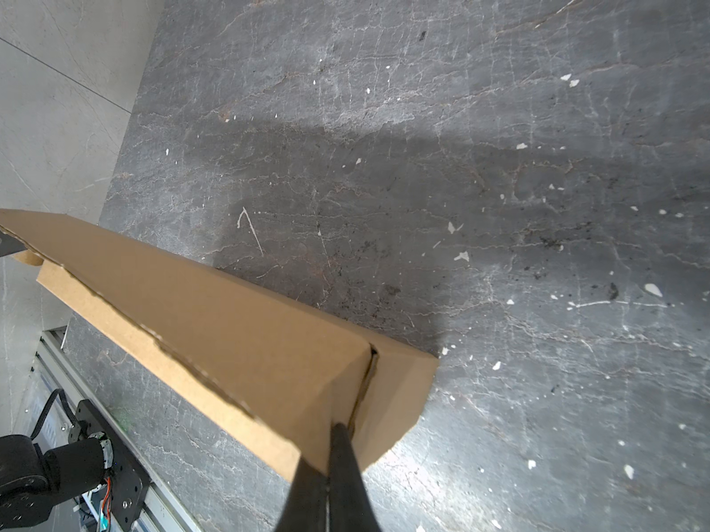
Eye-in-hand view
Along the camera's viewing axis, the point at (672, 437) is 19.2 cm out.
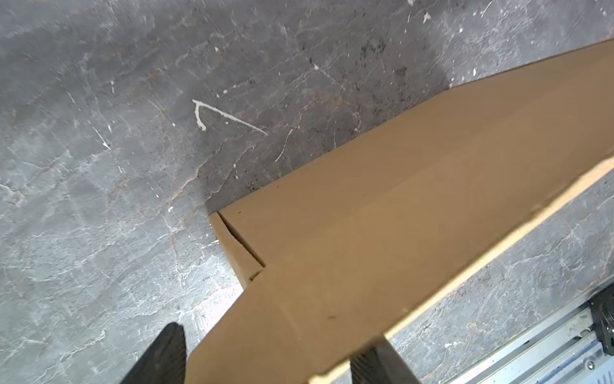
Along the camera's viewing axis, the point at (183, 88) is 25.2 cm out.
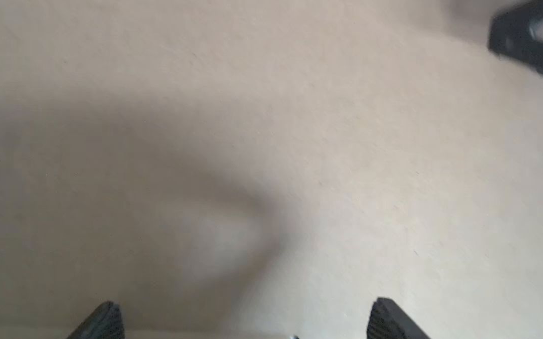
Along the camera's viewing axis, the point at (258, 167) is 12.3 cm out.
